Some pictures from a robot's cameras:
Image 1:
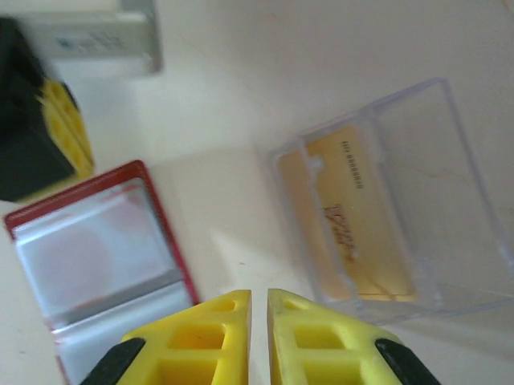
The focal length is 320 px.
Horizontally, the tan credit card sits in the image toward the right.
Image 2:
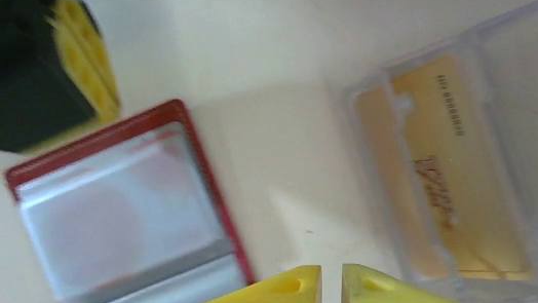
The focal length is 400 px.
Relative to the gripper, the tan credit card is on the right.
